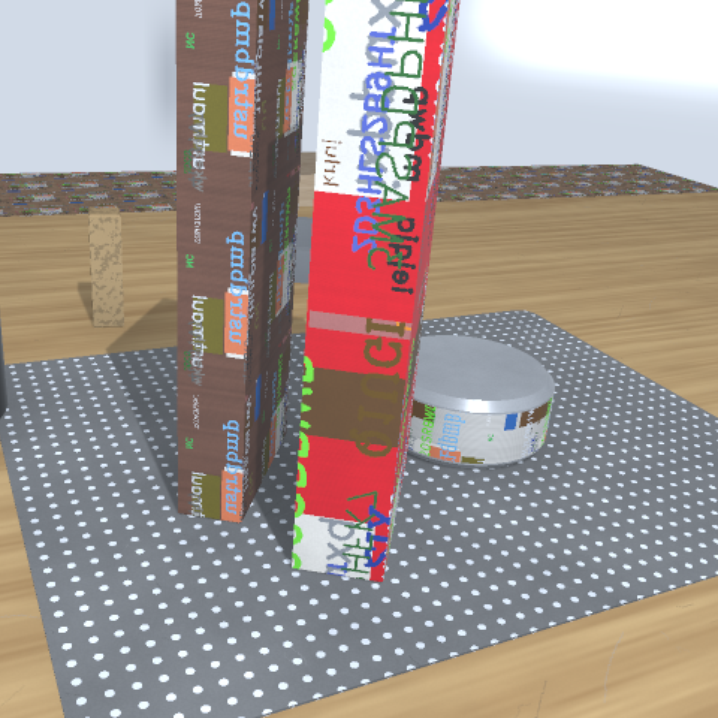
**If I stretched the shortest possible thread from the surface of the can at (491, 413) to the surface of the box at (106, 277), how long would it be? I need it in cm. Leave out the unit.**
17.6

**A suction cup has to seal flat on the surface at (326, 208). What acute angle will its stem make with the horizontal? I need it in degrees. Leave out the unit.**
0

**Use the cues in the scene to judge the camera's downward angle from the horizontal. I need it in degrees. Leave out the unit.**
23

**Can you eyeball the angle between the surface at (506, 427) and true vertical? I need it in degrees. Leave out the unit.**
0

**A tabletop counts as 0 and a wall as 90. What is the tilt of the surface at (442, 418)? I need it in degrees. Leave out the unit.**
90

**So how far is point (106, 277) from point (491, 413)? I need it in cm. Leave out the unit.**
25.1

